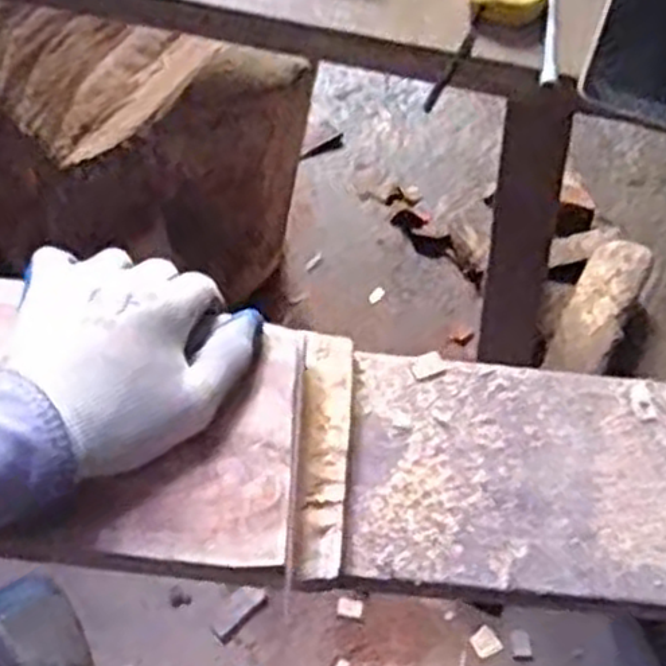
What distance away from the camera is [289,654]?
899 millimetres

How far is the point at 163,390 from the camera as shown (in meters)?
0.431

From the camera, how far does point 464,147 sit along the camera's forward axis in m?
1.277

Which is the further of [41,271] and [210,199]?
[210,199]

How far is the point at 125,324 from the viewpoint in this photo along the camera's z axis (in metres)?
0.440

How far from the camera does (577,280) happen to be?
3.742 ft

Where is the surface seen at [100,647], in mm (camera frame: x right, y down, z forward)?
(-222, 300, 875)

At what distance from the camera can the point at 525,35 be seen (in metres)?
0.680

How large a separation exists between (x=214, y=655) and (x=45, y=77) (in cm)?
57.1

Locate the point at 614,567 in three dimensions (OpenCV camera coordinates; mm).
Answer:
(142, 119, 474)

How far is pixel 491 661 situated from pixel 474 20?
1.953 ft

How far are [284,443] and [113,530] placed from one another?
9.2cm

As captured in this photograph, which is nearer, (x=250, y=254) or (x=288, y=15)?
(x=288, y=15)

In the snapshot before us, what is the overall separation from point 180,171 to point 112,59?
143 millimetres

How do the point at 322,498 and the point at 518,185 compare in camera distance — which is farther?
the point at 518,185

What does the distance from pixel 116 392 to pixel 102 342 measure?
2.8cm

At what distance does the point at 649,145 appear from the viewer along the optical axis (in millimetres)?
1313

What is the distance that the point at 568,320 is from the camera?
1.079m

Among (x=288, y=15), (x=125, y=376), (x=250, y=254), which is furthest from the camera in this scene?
(x=250, y=254)

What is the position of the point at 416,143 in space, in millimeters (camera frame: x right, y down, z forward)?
(114, -259, 1286)

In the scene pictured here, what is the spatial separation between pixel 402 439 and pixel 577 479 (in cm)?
9.6

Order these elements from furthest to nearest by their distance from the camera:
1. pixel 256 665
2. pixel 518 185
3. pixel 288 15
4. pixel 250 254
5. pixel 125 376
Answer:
1. pixel 250 254
2. pixel 256 665
3. pixel 518 185
4. pixel 288 15
5. pixel 125 376

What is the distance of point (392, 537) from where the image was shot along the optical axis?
0.473m
